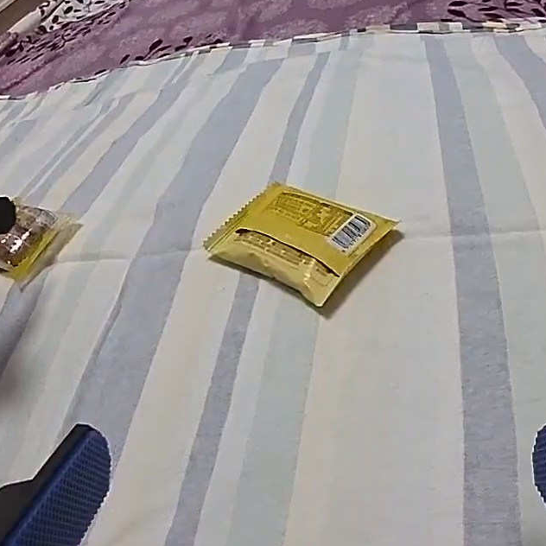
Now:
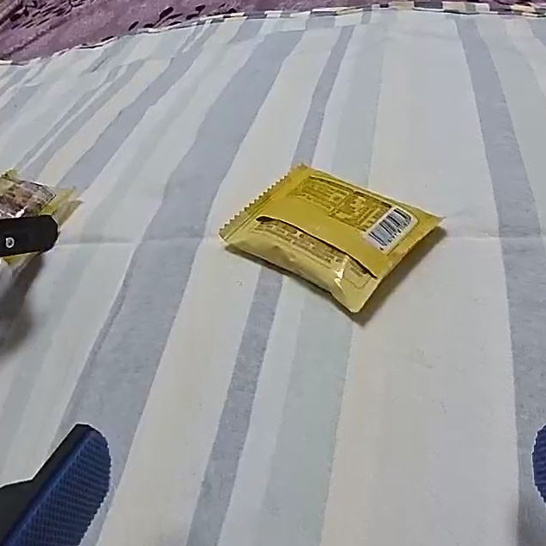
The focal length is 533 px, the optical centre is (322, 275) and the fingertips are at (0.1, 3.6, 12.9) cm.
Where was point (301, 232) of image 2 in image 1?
[273, 241]
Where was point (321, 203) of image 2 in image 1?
[292, 215]
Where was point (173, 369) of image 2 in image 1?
[163, 366]
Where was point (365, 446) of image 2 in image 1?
[328, 421]
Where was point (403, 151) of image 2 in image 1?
[369, 167]
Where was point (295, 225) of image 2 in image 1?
[268, 234]
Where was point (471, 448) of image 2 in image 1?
[421, 421]
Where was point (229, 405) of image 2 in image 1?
[212, 391]
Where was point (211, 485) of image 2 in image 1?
[196, 458]
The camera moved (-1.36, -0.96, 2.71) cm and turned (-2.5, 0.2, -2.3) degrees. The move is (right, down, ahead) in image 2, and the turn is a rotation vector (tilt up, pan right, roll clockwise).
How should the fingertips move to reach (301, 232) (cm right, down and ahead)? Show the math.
Same point in image 1: (273, 241)
Lens distortion: small
Corrected for the turn = (273, 241) rotated by (2.5, -0.2, 2.3) degrees = (273, 216)
Disparity in x = 273 - 301 = -28 px
Pixels from centre = 273 - 322 = -49 px
Depth = (focal length * move right - pixels from centre * move ahead) / disparity = (533 * (-1.36) - (-49) * 2.71) / (-28) = (-724.88 - (-132.79)) / (-28) = -592.09 / (-28) = 21.1 cm
Right of the camera = (x - centre x) * depth / focal length = (301 - 322) * 21.1 / 533 = -0.8 cm
Down from the camera = (y - centre y) * depth / focal length = (232 - 275) * 21.1 / 533 = -1.7 cm
From the fingertips = (right, down, depth) - fingertips = (-0.8, -1.7, 21.1) - (0.1, 3.6, 12.9) = (-0.9, -5.3, 8.2) cm
Between the fingers? no
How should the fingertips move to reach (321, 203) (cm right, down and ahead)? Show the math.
Same point in image 1: (292, 215)
Lens distortion: small
Corrected for the turn = (292, 215) rotated by (2.5, -0.2, 2.3) degrees = (293, 190)
Disparity in x = 293 - 321 = -28 px
Pixels from centre = 293 - 322 = -29 px
Depth = (focal length * move right - pixels from centre * move ahead) / disparity = (533 * (-1.36) - (-29) * 2.71) / (-28) = (-724.88 - (-78.59)) / (-28) = -646.29 / (-28) = 23.1 cm
Right of the camera = (x - centre x) * depth / focal length = (321 - 322) * 23.1 / 533 = 0.0 cm
Down from the camera = (y - centre y) * depth / focal length = (203 - 275) * 23.1 / 533 = -3.1 cm
From the fingertips = (right, down, depth) - fingertips = (0.0, -3.1, 23.1) - (0.1, 3.6, 12.9) = (-0.1, -6.7, 10.2) cm
Between the fingers? no
